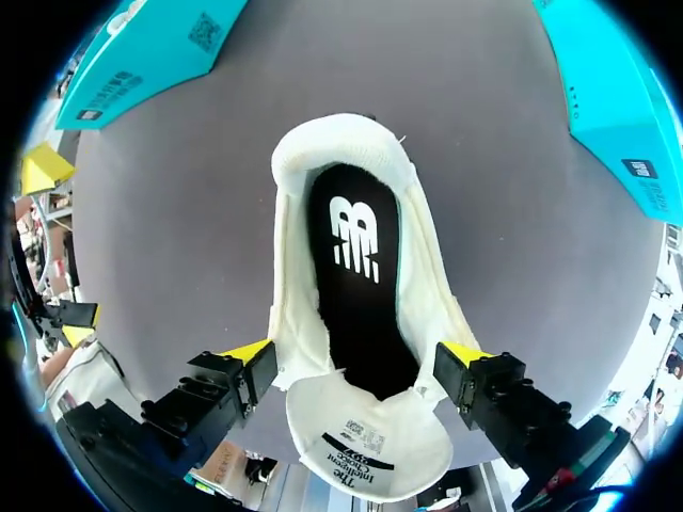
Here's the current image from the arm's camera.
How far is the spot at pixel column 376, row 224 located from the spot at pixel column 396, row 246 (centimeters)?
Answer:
Best guess: 1.9 centimeters.
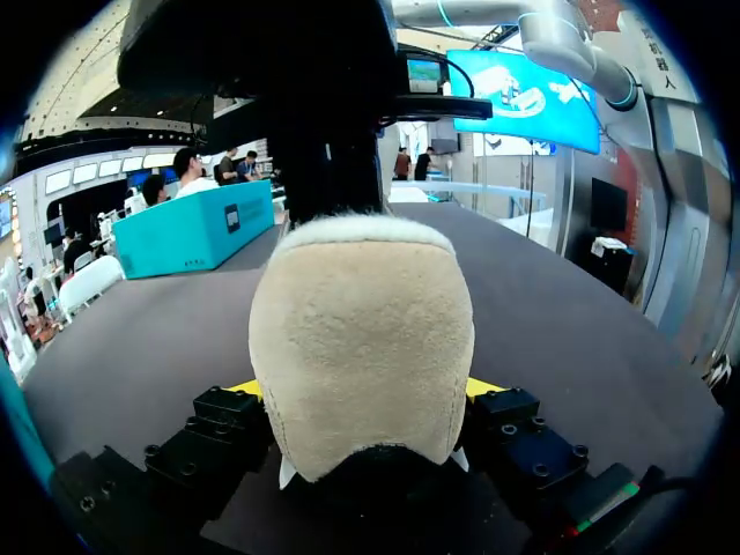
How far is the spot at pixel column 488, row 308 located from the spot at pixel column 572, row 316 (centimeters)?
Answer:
Best guess: 10.8 centimeters.
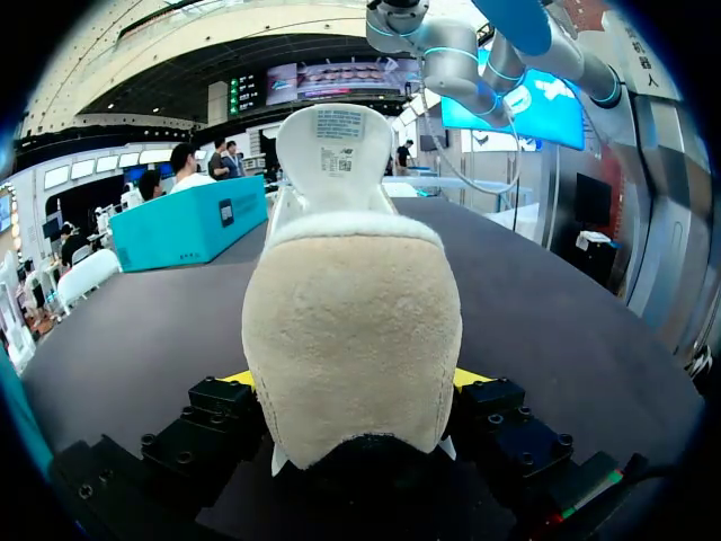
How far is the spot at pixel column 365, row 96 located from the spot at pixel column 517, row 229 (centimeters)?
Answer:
Best guess: 622.9 centimeters.
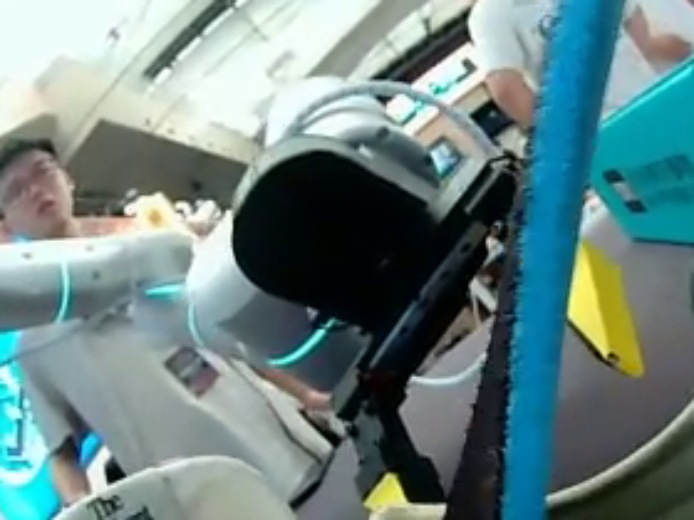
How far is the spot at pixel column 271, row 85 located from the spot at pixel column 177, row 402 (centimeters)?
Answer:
Best guess: 668.9 centimeters.
